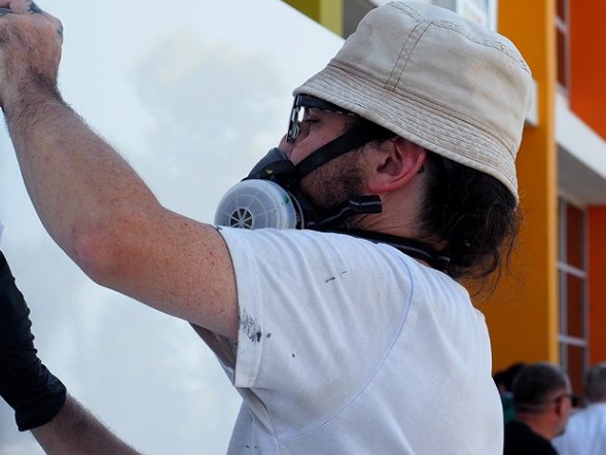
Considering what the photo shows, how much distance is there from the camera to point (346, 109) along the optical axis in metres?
2.06

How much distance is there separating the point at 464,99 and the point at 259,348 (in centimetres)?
57

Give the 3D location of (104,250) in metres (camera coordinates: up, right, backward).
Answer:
(-0.03, -0.24, -1.65)

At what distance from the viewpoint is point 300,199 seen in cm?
212

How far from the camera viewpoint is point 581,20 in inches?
578

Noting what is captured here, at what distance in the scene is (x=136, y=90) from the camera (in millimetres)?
2618

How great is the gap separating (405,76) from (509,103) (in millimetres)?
212

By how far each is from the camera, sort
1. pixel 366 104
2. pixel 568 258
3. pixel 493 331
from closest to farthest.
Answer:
1. pixel 366 104
2. pixel 493 331
3. pixel 568 258

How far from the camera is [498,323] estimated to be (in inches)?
417

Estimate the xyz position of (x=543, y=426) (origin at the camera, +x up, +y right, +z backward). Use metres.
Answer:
(-0.94, 1.13, -6.30)

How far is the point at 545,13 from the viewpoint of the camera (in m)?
10.4

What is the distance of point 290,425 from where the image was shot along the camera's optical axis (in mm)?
1844

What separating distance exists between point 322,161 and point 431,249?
22 cm

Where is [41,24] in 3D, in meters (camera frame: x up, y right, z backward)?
(0.29, -0.37, -1.90)

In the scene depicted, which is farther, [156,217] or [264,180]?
[264,180]

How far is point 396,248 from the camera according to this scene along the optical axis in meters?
2.04

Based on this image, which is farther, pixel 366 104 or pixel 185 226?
pixel 366 104

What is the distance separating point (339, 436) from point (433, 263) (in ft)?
1.34

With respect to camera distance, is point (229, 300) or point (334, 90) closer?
point (229, 300)

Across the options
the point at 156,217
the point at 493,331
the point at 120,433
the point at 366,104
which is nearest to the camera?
the point at 156,217

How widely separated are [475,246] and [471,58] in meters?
0.31

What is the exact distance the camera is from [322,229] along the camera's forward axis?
6.91ft

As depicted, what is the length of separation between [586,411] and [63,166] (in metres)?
7.18
